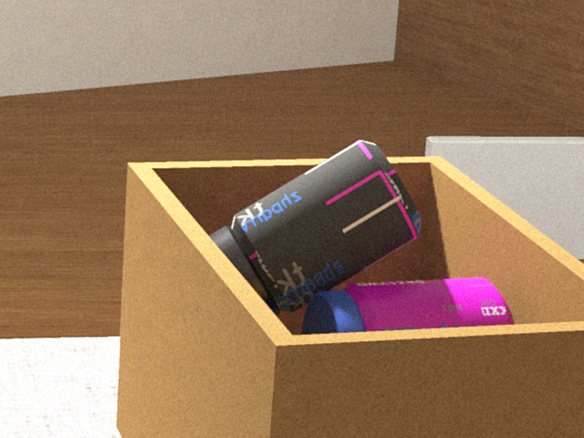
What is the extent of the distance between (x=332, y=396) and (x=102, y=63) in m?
3.92

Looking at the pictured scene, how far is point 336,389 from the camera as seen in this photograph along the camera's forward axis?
0.94 metres

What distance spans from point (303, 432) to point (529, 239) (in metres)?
0.23

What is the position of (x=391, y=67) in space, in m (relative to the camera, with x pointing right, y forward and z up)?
(0.257, 5.241, 0.395)

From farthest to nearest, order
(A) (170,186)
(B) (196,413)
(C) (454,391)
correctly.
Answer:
(A) (170,186), (B) (196,413), (C) (454,391)

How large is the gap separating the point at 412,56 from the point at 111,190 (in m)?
1.44

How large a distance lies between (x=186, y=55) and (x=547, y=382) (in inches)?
157.92

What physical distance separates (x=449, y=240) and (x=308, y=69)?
3.95m

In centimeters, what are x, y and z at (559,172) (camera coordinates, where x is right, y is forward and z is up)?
(49.5, 372.6, 8.5)

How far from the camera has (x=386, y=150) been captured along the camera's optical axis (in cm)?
445.6

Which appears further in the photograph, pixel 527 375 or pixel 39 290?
pixel 39 290

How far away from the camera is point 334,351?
3.069 feet

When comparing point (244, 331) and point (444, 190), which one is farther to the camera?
point (444, 190)

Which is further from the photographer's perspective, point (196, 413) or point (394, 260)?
point (394, 260)

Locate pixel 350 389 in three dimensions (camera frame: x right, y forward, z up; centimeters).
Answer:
(2.8, 94.4, -8.0)

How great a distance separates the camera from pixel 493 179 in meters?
3.70

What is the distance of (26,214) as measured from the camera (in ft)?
12.58

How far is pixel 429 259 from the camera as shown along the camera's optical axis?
1250mm

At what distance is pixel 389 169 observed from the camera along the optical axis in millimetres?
1094

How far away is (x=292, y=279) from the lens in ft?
3.58

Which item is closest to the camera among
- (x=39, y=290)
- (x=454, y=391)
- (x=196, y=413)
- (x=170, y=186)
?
(x=454, y=391)

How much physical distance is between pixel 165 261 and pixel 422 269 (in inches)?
8.28

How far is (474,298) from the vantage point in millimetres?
1089
